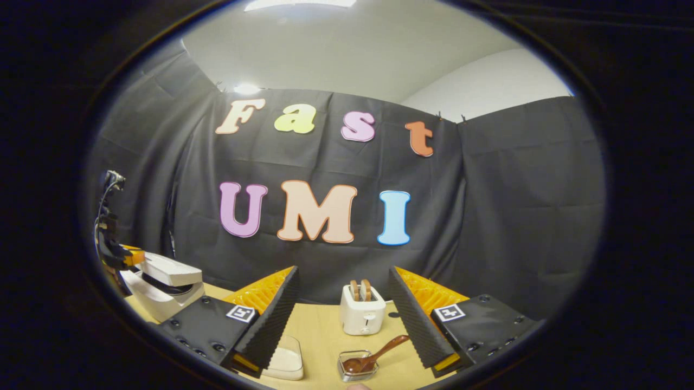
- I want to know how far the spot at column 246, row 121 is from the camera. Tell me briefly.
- Close to 79.0 cm.
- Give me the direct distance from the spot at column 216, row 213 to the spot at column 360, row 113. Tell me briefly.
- Close to 108.0 cm.
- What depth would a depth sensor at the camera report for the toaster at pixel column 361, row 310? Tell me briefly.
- Roughly 42.7 cm from the viewpoint.
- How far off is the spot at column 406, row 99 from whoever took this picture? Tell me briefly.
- Roughly 246.6 cm from the viewpoint.
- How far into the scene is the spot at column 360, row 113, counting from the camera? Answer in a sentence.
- That's 99.7 cm.
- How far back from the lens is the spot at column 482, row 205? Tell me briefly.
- Depth: 79.2 cm.
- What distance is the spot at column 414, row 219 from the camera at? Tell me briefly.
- Around 87.7 cm.
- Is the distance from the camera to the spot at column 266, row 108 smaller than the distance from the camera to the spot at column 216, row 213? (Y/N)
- N.
